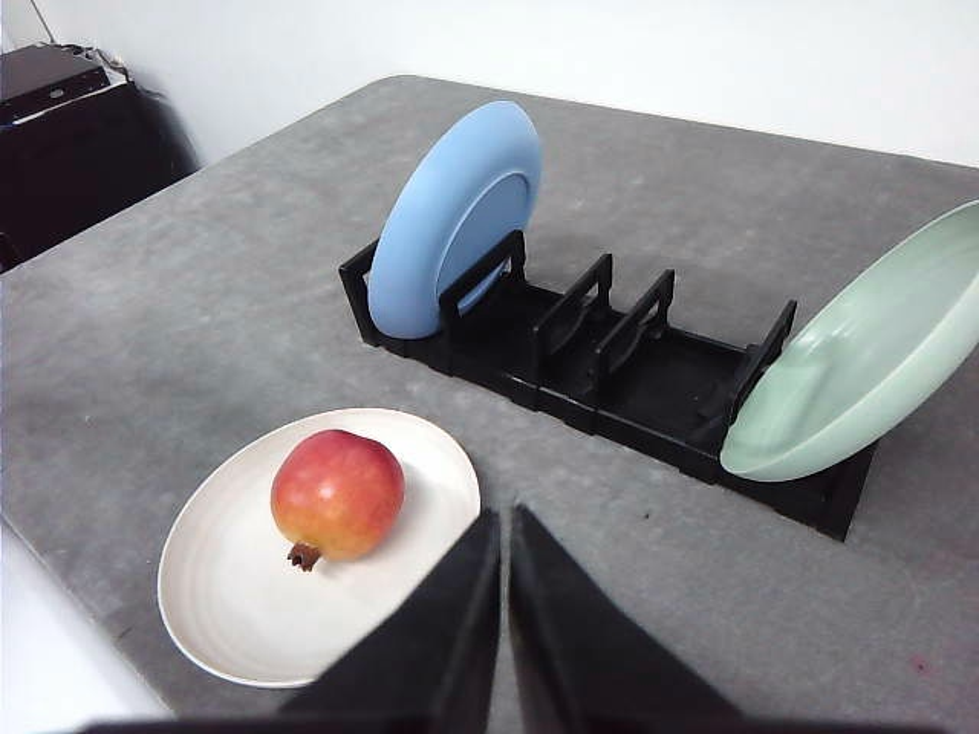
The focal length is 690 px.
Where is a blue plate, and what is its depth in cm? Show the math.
Location: (470, 191)
Endpoints: (371, 314), (531, 125)
Apparent size = √((531 - 371)² + (314 - 125)²) = 248 px
Physical size ≈ 18.1 cm
Depth = focal length · physical size / apparent size = 690 · 18.1 / 248 = 50.4 cm
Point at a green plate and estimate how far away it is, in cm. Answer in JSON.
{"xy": [884, 373], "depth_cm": 30.6}
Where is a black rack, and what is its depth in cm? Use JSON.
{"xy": [644, 383], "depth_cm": 51.7}
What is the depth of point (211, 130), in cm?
157.9
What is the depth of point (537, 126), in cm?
88.9
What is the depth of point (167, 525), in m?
0.48
